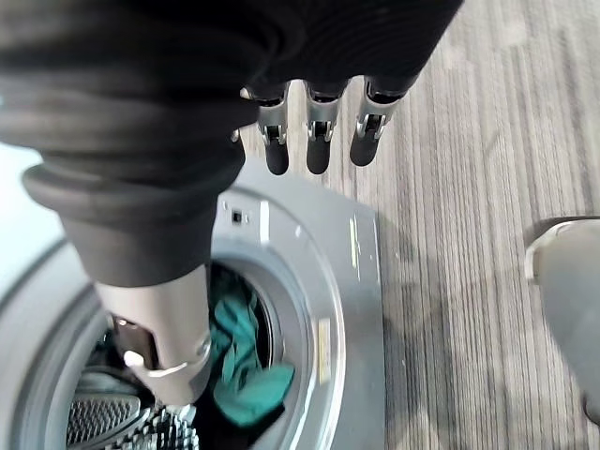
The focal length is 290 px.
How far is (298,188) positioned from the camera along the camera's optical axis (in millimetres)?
442

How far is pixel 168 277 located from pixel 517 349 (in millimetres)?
658

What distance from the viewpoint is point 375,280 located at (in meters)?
0.571

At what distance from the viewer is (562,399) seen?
47.7 cm

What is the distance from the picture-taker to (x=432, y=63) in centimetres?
67.5

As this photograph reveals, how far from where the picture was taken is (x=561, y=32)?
0.523m

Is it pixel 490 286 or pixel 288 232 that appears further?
pixel 490 286

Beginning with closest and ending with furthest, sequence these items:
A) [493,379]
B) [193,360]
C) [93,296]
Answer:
[193,360] < [93,296] < [493,379]

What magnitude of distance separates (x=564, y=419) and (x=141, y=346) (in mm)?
685

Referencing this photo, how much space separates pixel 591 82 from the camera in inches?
19.30

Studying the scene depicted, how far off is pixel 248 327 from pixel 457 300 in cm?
42.0

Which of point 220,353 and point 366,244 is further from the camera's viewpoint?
point 366,244

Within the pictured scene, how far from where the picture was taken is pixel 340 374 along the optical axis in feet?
1.531

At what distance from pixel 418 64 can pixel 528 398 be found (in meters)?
0.657

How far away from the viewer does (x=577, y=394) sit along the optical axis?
465mm

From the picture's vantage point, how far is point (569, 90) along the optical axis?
510 mm

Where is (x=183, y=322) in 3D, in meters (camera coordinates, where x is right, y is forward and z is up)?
(-0.026, 0.075, -0.021)

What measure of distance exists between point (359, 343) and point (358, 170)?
446 mm

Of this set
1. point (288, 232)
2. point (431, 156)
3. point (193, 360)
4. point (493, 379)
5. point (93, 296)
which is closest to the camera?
point (193, 360)

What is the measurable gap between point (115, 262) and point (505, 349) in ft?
2.192

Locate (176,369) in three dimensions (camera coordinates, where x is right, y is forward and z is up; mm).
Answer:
(-30, 82, -36)

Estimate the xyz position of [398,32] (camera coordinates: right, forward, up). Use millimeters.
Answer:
(25, 65, 45)

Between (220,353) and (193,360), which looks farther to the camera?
(220,353)
